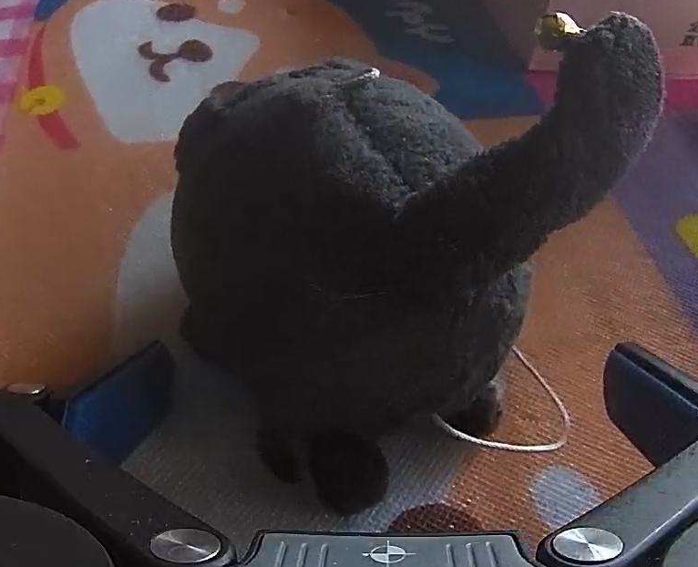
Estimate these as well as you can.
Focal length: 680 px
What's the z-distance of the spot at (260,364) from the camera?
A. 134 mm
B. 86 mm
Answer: A
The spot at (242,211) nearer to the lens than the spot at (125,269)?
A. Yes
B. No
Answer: A
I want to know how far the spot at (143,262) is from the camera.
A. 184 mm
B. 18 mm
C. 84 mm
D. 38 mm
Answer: A
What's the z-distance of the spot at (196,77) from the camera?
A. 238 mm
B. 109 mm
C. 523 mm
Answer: A
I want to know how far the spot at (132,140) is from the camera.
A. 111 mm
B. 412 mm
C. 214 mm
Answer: C
